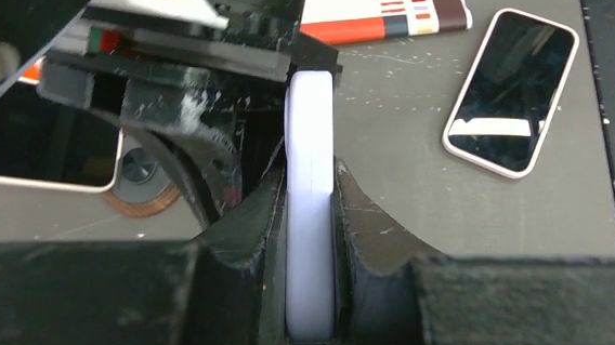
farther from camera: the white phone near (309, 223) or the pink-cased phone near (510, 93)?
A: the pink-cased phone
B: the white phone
A
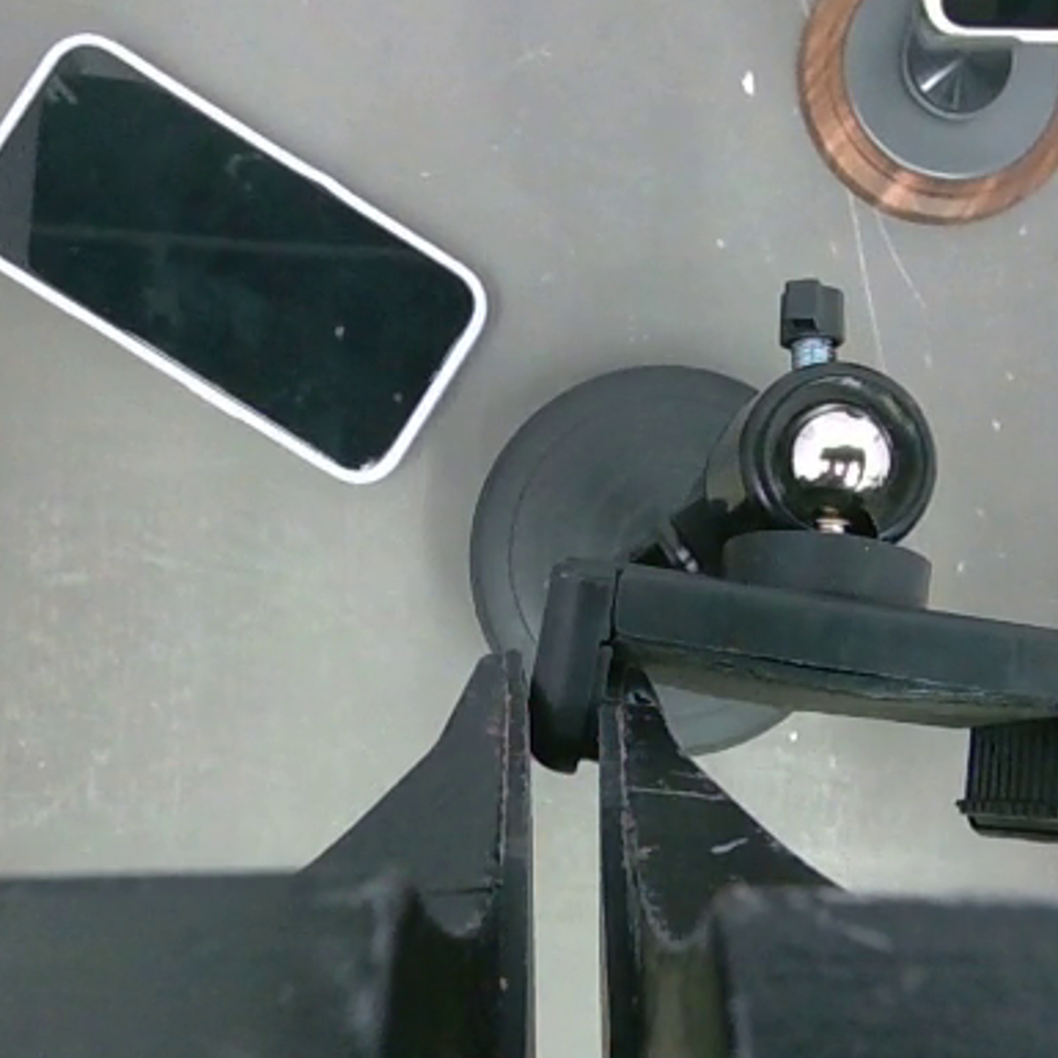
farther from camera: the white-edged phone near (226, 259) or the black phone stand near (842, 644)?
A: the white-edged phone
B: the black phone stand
A
